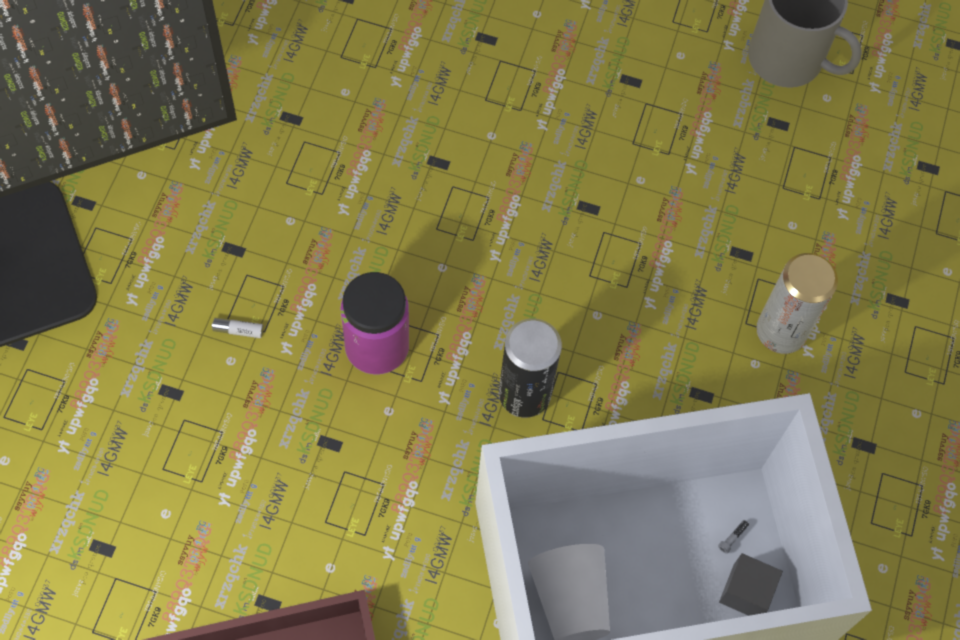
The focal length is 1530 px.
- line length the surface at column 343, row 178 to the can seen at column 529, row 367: 0.35 m
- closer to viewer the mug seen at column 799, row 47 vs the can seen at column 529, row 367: the can
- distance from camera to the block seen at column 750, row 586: 1.43 m
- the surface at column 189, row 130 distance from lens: 1.49 m
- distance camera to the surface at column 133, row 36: 1.33 m
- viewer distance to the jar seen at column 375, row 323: 1.45 m
